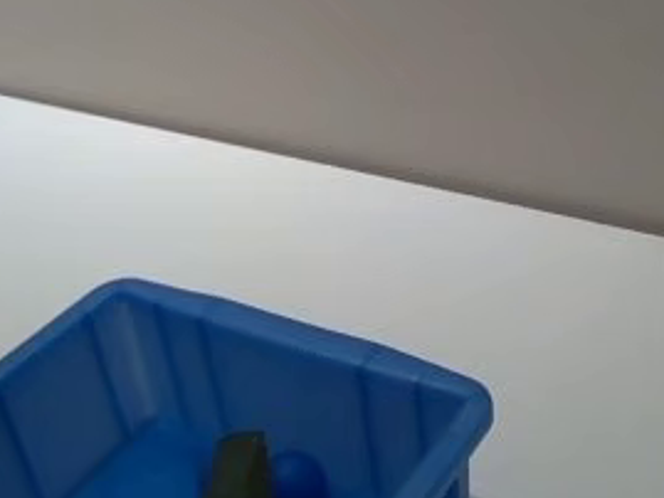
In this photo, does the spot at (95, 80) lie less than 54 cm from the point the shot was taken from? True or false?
false

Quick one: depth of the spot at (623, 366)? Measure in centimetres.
The camera is 44.3 cm from the spot at (623, 366).

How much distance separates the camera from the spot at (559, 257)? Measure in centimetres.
Close to 51.8 cm.

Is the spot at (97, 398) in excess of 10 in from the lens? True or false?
true

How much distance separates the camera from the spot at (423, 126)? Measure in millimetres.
Its depth is about 591 mm.

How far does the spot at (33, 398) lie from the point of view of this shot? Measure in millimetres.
Close to 386 mm.

